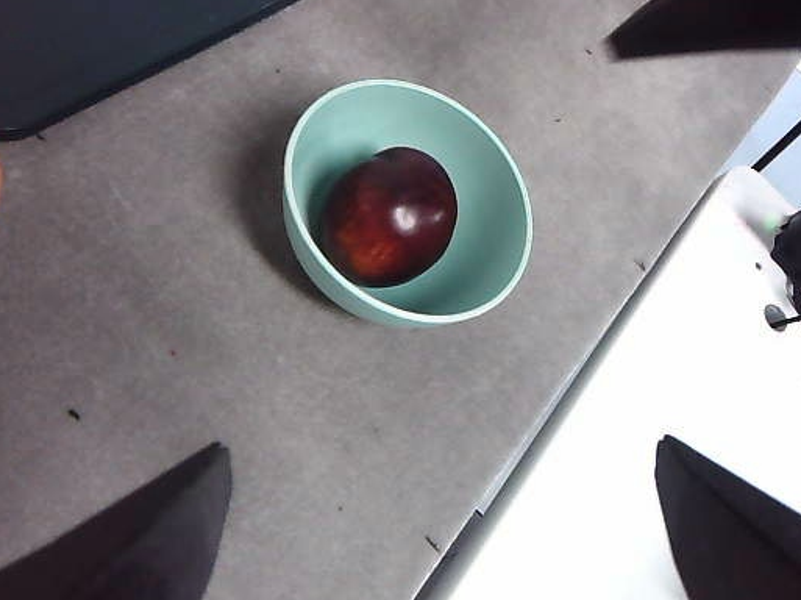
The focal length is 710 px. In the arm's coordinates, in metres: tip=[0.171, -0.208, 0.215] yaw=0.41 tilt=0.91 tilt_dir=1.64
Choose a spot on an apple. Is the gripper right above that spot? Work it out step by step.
Apple: pixel (391, 213)
Spot straight below the gripper: (257, 574)
Offset right in the image ~ 0.030 m
Offset up in the image ~ 0.142 m
Image right, in the arm's axes = (cos(yaw), sin(yaw)) = (cos(0.41), sin(0.41)) = (0.917, 0.399)
Image up, in the arm's axes = (-sin(yaw), cos(yaw)) = (-0.399, 0.917)
Move = offset right * image right + offset up * image up = 0.030 * (0.917, 0.399) + 0.142 * (-0.399, 0.917) = (-0.029, 0.142) m
Goal = tip + move = (0.171, -0.208) + (-0.029, 0.142) = (0.142, -0.066) m
Distance to move = sqrt((-0.029)**2 + 0.142**2) = 0.145 m
Lined up (within 0.02 m)? 0.145 >= 0.02, so no
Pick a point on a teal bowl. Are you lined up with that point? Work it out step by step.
Teal bowl: pixel (363, 119)
Spot straight below the gripper: (257, 574)
Offset right in the image ~ 0.019 m
Offset up in the image ~ 0.205 m
Image right, in the arm's axes = (cos(yaw), sin(yaw)) = (cos(0.41), sin(0.41)) = (0.917, 0.399)
Image up, in the arm's axes = (-sin(yaw), cos(yaw)) = (-0.399, 0.917)
Move = offset right * image right + offset up * image up = 0.019 * (0.917, 0.399) + 0.205 * (-0.399, 0.917) = (-0.064, 0.196) m
Goal = tip + move = (0.171, -0.208) + (-0.064, 0.196) = (0.107, -0.012) m
Distance to move = sqrt((-0.064)**2 + 0.196**2) = 0.206 m
Lined up (within 0.02 m)? 0.206 >= 0.02, so no
